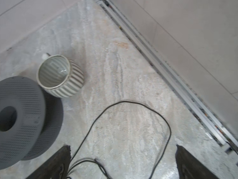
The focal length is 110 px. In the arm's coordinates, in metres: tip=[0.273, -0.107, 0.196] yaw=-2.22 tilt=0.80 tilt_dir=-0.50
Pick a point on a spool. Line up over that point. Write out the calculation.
Spool: pixel (24, 103)
Spot straight below the gripper: (131, 136)
Offset right in the picture ≈ -0.249 m
Offset up in the picture ≈ 0.073 m
Picture right, in the arm's axes = (cos(yaw), sin(yaw)) = (cos(-2.22), sin(-2.22)) = (-0.605, -0.797)
Picture up, in the arm's axes = (-sin(yaw), cos(yaw)) = (0.797, -0.605)
Move = offset right × picture right + offset up × picture up = -0.249 × (-0.605, -0.797) + 0.073 × (0.797, -0.605) = (0.209, 0.154) m
New position = tip + move = (0.273, -0.107) + (0.209, 0.154) = (0.482, 0.047) m
Length of the move = √(0.209² + 0.154²) = 0.260 m
Lined up already (within 0.02 m)? 0.260 ≥ 0.02, so no
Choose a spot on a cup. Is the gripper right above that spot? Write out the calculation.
Cup: pixel (67, 80)
Spot straight below the gripper: (131, 136)
Offset right in the picture ≈ -0.141 m
Offset up in the picture ≈ 0.119 m
Picture right, in the arm's axes = (cos(yaw), sin(yaw)) = (cos(-2.22), sin(-2.22)) = (-0.605, -0.797)
Picture up, in the arm's axes = (-sin(yaw), cos(yaw)) = (0.797, -0.605)
Move = offset right × picture right + offset up × picture up = -0.141 × (-0.605, -0.797) + 0.119 × (0.797, -0.605) = (0.180, 0.040) m
New position = tip + move = (0.273, -0.107) + (0.180, 0.040) = (0.453, -0.067) m
Length of the move = √(0.180² + 0.040²) = 0.184 m
Lined up (within 0.02 m)? 0.184 ≥ 0.02, so no
